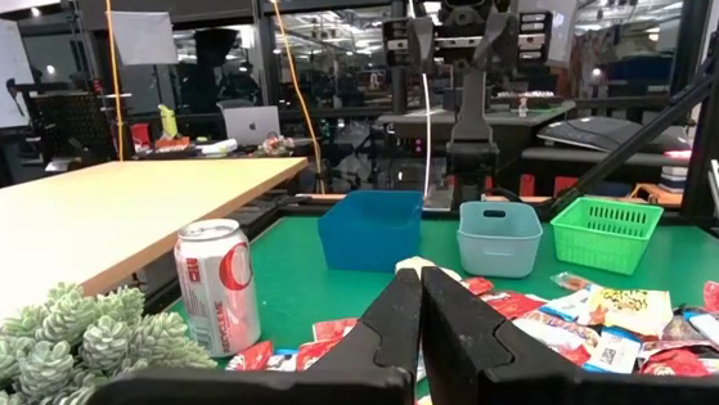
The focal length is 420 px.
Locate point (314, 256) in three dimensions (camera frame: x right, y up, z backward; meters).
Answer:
(-0.067, -0.081, -0.620)

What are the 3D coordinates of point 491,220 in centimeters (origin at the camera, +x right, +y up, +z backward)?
(20.5, -2.8, -64.1)

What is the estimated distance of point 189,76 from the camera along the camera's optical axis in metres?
3.359

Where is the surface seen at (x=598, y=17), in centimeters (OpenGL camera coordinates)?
(177.2, 137.0, -308.3)

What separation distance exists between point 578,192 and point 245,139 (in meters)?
2.183

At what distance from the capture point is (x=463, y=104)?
0.711 meters

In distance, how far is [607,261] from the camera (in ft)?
1.693

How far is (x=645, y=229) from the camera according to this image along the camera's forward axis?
59.4 centimetres

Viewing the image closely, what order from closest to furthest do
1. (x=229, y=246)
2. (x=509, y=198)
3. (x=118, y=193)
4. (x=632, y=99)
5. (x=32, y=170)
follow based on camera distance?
(x=229, y=246) → (x=509, y=198) → (x=118, y=193) → (x=632, y=99) → (x=32, y=170)

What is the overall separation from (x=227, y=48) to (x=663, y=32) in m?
3.223

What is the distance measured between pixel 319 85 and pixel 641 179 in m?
2.823

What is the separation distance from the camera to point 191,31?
130.25 inches

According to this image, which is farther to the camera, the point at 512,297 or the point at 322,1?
the point at 322,1

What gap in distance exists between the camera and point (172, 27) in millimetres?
3309

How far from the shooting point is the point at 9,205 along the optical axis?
96.4 centimetres

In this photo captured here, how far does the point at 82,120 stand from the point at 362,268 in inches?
95.04

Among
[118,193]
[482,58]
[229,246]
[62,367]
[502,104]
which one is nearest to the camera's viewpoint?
[62,367]

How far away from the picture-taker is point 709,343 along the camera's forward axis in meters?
0.333

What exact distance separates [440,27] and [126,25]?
3437 mm

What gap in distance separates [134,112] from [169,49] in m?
0.571

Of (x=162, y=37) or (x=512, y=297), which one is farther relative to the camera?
(x=162, y=37)

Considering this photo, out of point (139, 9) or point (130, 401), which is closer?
point (130, 401)

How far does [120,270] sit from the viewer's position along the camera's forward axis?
58.6cm
